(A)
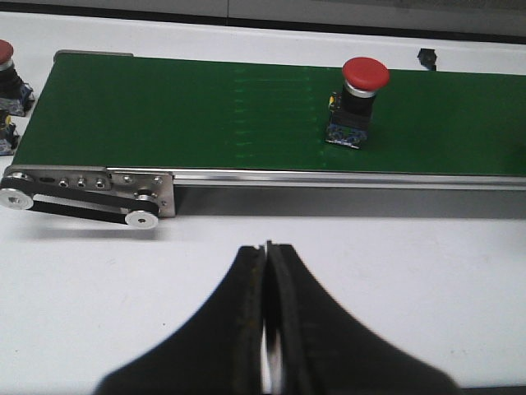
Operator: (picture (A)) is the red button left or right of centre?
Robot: Right
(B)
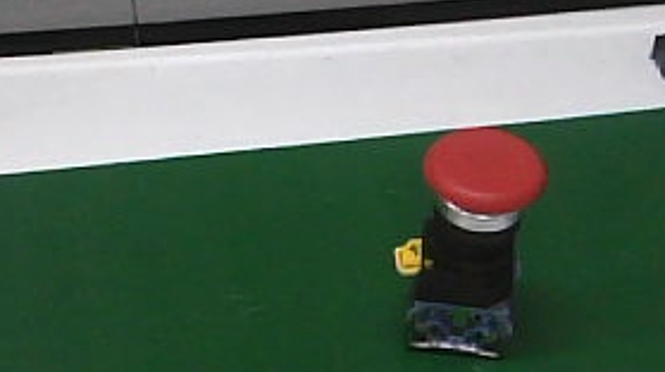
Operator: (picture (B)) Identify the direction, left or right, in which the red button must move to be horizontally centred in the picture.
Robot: Left
